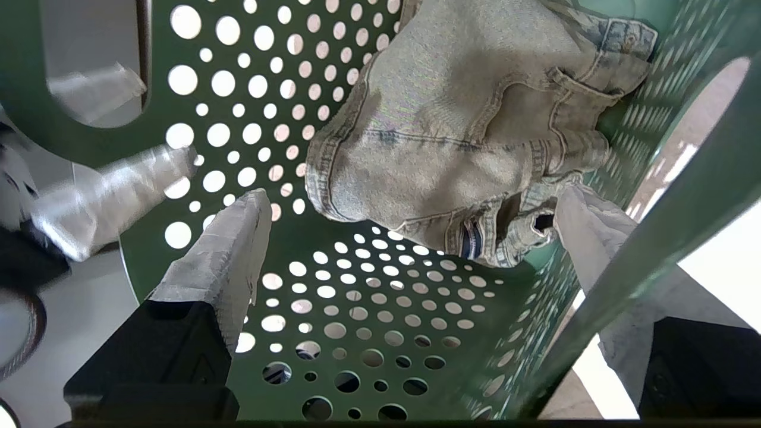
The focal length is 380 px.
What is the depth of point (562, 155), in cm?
32.5
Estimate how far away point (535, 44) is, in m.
0.325
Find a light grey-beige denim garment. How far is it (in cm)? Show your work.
Location: (453, 146)
Edge pixels: (357, 82), (606, 157)
Apparent span = √((606 − 357)² + (157 − 82)²) = 260 px
Actual span ≈ 22.8 cm
Distance from the camera = focal length × actual span ÷ apparent span = 380 × 22.8 ÷ 260 = 33.3 cm
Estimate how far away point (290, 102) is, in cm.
34.7
